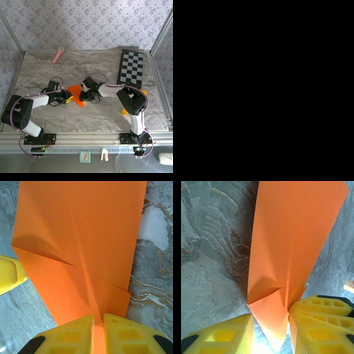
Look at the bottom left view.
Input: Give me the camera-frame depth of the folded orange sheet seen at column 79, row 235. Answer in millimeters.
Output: 91 millimeters
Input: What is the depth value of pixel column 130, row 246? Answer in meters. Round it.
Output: 0.07 meters
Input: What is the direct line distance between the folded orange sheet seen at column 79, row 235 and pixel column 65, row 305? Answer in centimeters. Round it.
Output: 6 centimeters
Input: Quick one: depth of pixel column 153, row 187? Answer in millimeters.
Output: 62 millimeters
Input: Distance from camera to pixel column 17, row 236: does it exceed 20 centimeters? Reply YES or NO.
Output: NO
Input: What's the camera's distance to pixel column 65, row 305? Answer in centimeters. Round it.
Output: 11 centimeters
